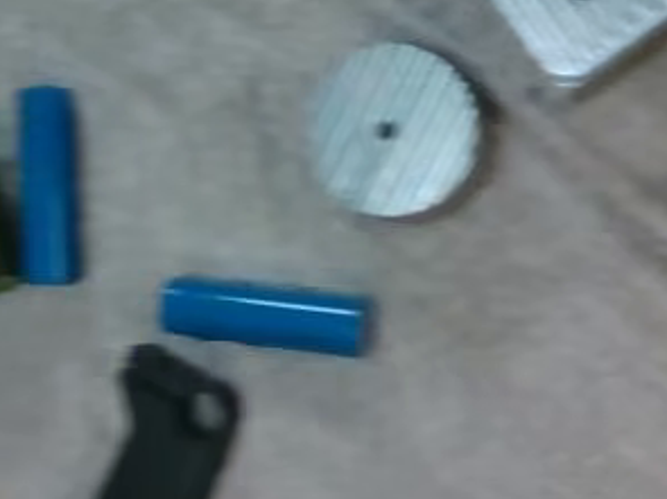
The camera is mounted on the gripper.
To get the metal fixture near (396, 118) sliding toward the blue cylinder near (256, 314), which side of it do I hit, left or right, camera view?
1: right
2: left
1
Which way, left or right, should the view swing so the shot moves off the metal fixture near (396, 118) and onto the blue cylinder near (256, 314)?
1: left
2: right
1
